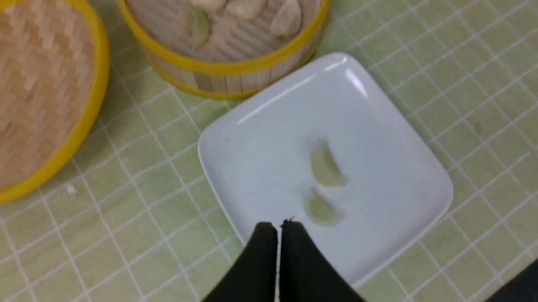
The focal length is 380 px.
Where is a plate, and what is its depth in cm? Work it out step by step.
Position in the image: (328, 104)
Edge pixels: (256, 94), (388, 262)
Span in pixels = √((388 − 256)² + (262 − 94)²) = 214 px
True span ≈ 24.5 cm
Depth = focal length × true span / span in pixels = 380 × 24.5 / 214 = 43.5 cm
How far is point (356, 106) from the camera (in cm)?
48.2
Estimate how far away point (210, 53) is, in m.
0.471
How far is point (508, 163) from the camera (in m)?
0.467
